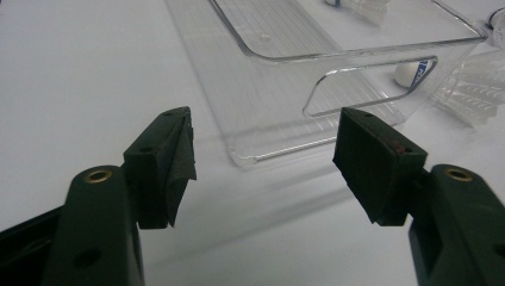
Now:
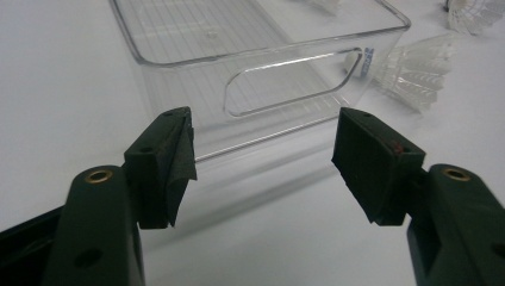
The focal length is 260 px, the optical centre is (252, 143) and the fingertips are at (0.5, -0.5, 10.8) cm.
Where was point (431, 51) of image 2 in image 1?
[493, 65]
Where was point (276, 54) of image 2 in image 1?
[364, 57]
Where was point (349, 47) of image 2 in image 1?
[428, 55]
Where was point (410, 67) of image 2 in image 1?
[468, 80]
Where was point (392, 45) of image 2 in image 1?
[464, 56]
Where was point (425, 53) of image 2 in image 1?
[487, 66]
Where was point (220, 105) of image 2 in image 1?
[303, 104]
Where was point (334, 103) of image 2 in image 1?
[387, 112]
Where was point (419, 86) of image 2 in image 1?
[478, 99]
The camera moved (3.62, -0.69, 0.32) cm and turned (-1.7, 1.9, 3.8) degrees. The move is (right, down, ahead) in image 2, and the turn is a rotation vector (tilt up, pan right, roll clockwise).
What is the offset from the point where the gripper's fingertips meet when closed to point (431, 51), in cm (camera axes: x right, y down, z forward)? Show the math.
In image 1: (493, 65)
Lens distortion: small
With the camera's turn undone = (493, 65) rotated by (1.7, -1.9, -3.8) degrees = (474, 44)
Disparity in x = 474 - 431 = 43 px
Pixels from centre = 474 - 252 = 222 px
Depth = (focal length * move right - pixels from centre * move ahead) / disparity = (260 * 3.62 - 222 * 0.32) / 43 = (941.2 - 71.04) / 43 = 870.16 / 43 = 20.2 cm
Right of the camera ~ 14.1 cm
Down from the camera ~ -7.2 cm
Offset = (right, down, depth) - fingertips = (14.1, -7.2, 20.2) - (0.5, -0.5, 10.8) = (13.6, -6.7, 9.4) cm
Between the fingers? no
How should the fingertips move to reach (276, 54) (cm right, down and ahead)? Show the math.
In image 1: (364, 57)
Lens distortion: small
With the camera's turn undone = (364, 57) rotated by (1.7, -1.9, -3.8) degrees = (349, 43)
Disparity in x = 349 - 276 = 73 px
Pixels from centre = 349 - 252 = 97 px
Depth = (focal length * move right - pixels from centre * move ahead) / disparity = (260 * 3.62 - 97 * 0.32) / 73 = (941.2 - 31.04) / 73 = 910.16 / 73 = 12.5 cm
Right of the camera = (x - centre x) * depth / focal length = (276 - 252) * 12.5 / 260 = 1.2 cm
Down from the camera = (y - centre y) * depth / focal length = (54 - 143) * 12.5 / 260 = -4.3 cm
Offset = (right, down, depth) - fingertips = (1.2, -4.3, 12.5) - (0.5, -0.5, 10.8) = (0.7, -3.8, 1.7) cm
Between the fingers? no
